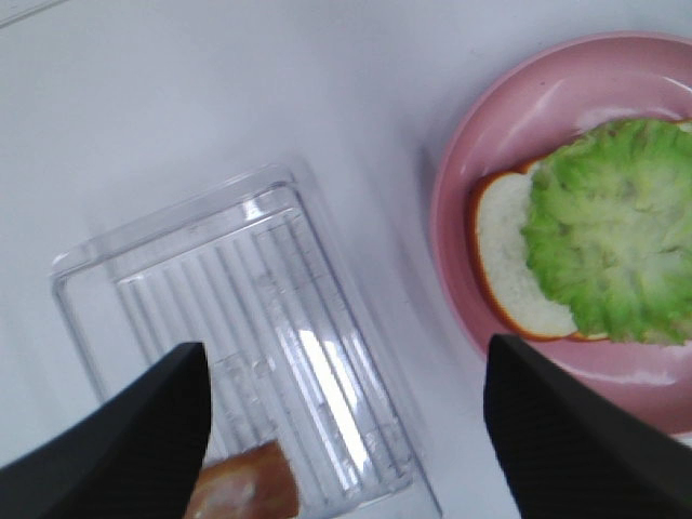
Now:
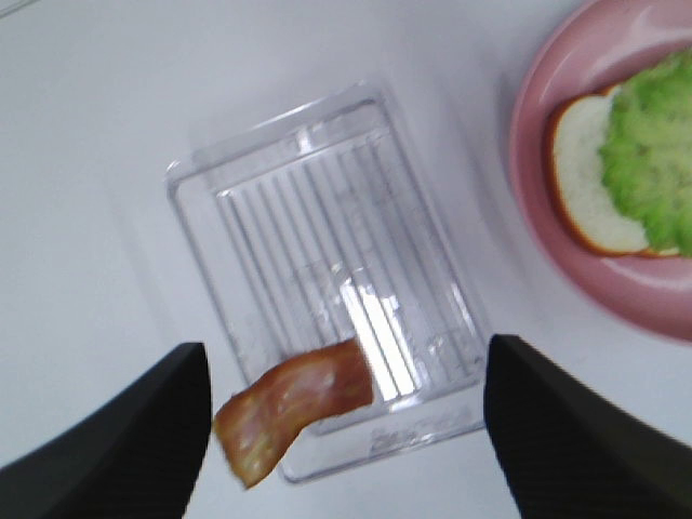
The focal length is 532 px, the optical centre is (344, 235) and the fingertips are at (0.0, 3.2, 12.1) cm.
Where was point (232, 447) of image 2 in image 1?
out of view
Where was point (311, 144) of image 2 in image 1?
[224, 225]
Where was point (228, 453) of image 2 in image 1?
out of view
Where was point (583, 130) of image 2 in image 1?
[505, 208]
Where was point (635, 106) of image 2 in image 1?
[555, 183]
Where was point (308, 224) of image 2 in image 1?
[222, 312]
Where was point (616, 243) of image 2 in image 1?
[545, 328]
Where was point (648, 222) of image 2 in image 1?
[574, 305]
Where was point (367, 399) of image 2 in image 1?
[291, 511]
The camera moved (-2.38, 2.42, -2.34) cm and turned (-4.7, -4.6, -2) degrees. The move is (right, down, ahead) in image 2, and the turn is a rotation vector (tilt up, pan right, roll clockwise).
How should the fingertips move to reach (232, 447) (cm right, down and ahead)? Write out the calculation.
Match in image 1: out of view, so can't triangulate
Depth by eye ≈ 26.5 cm
Right of the camera ≈ -5.5 cm
Down from the camera ≈ 10.4 cm
Offset = (right, down, depth) - fingertips = (-5.5, 10.4, 26.5) - (0.0, 3.2, 12.1) = (-5.5, 7.2, 14.4) cm
Is that point where the fingertips would close? no
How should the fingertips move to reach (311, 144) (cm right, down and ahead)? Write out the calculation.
Match in image 1: (224, 225)
Lens distortion: small
Corrected for the turn = (224, 225) rotated by (4.7, 4.6, 2) degrees = (269, 178)
Shift in x = 269 - 311 = -42 px
Pixels from centre = 269 - 344 = -75 px
Depth = (focal length × move right - pixels from centre × move ahead) / shift = (532 × (-2.38) - (-75) × (-2.34)) / (-42) = (-1266.16 - 175.5) / (-42) = -1441.66 / (-42) = 34.3 cm
Right of the camera = (x - centre x) × depth / focal length = (311 - 344) × 34.3 / 532 = -2.1 cm
Down from the camera = (y - centre y) × depth / focal length = (144 - 235) × 34.3 / 532 = -5.9 cm
Offset = (right, down, depth) - fingertips = (-2.1, -5.9, 34.3) - (0.0, 3.2, 12.1) = (-2.1, -9.1, 22.2) cm
Is that point where the fingertips would close? no
